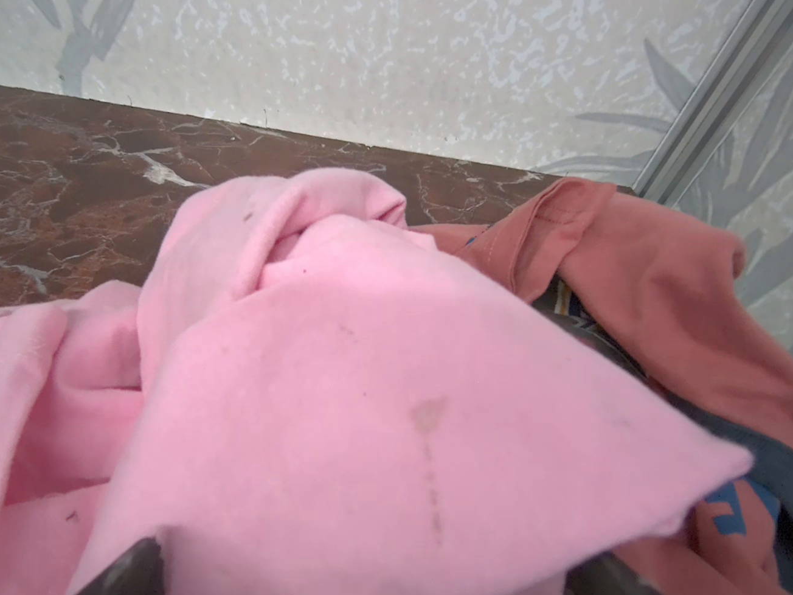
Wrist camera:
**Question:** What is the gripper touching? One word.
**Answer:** Cloth

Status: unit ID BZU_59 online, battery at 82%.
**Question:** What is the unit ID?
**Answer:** BZU_59

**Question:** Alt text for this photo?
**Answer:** A stained pink cloth is bunched up in front of reddish fabric on a dark marbled surface.

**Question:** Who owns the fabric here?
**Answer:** The photo doesn't show who owns it, so I can't tell.

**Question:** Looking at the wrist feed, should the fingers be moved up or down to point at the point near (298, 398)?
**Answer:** Up.

